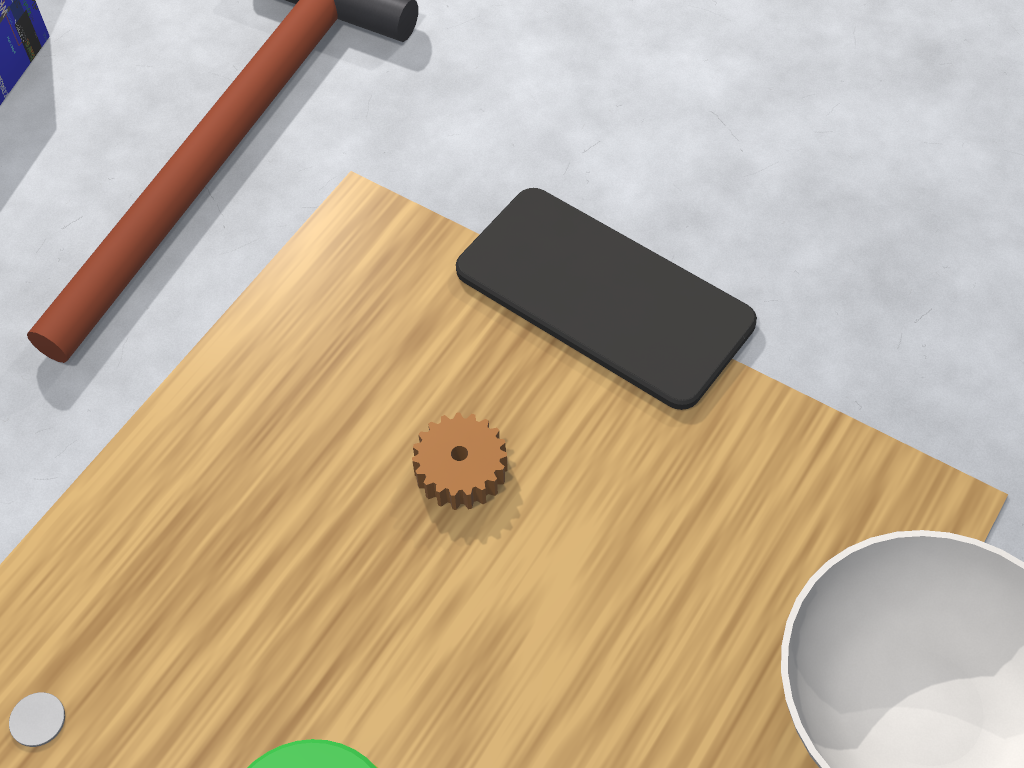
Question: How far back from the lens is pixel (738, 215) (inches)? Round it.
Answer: 32 inches.

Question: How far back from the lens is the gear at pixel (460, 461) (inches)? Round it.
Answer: 28 inches.

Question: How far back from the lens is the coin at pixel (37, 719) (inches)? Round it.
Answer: 26 inches.

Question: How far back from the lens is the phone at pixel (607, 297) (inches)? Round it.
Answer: 30 inches.

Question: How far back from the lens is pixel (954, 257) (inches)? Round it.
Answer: 31 inches.

